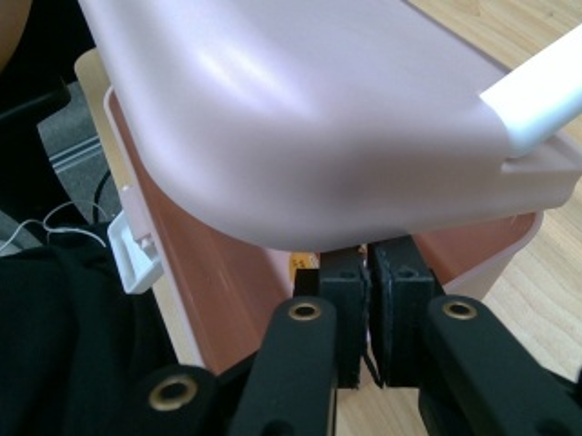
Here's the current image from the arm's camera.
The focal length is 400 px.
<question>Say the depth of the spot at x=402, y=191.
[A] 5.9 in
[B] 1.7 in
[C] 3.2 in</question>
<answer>[C]</answer>
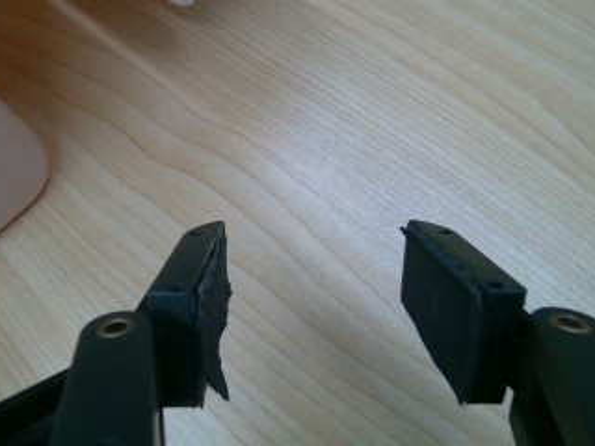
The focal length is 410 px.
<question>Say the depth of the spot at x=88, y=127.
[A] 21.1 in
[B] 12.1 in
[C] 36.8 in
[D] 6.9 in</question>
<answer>[D]</answer>
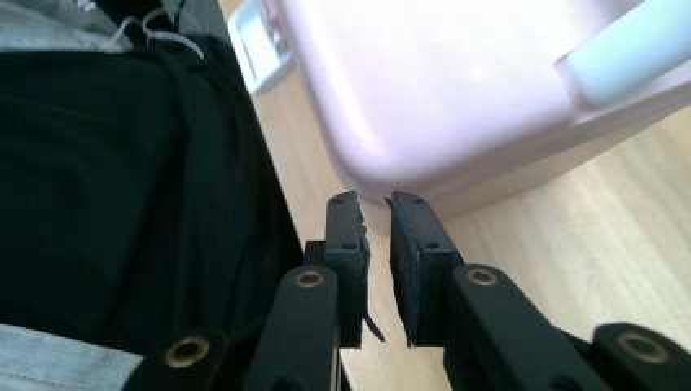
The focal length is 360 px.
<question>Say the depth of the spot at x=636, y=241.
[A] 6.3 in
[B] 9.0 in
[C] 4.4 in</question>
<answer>[B]</answer>
